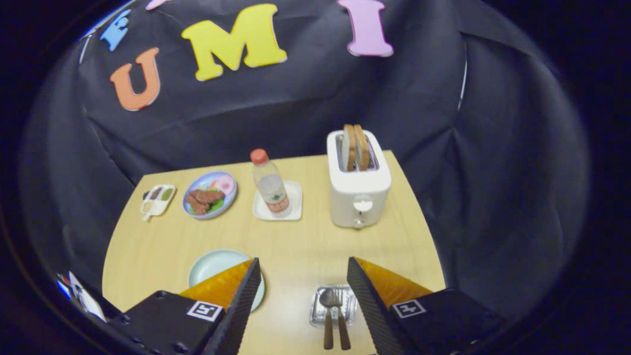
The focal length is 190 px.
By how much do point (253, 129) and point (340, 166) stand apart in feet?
1.49

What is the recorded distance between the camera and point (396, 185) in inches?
21.41

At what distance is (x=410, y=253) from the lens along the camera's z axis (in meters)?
0.38

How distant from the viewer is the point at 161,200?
21.06 inches

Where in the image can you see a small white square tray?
[291, 203]

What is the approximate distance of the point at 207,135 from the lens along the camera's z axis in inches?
27.13

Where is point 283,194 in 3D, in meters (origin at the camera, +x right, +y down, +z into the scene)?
(-0.073, 0.045, 0.435)

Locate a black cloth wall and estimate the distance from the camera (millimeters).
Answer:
[299, 98], 619 millimeters

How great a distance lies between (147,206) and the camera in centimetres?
51.5

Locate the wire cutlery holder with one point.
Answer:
[334,305]

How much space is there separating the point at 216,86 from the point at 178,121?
0.25 m

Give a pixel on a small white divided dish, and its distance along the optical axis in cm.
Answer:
(157,199), 54.0 cm

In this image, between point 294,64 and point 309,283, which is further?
point 294,64

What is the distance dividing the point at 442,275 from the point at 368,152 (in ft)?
1.27

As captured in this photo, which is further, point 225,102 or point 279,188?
point 225,102

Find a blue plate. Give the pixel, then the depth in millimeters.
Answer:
(210,194), 532 millimeters

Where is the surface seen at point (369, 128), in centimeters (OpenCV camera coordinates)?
(21.6, -22.2, 72.0)

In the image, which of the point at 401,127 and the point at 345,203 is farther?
the point at 401,127

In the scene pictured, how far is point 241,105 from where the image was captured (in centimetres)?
61.8

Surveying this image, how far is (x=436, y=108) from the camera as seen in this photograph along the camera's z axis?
61.6 cm

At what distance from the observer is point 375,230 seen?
1.456ft

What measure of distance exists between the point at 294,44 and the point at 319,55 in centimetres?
9.5

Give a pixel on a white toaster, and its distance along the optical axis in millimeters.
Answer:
(358,191), 343 millimeters
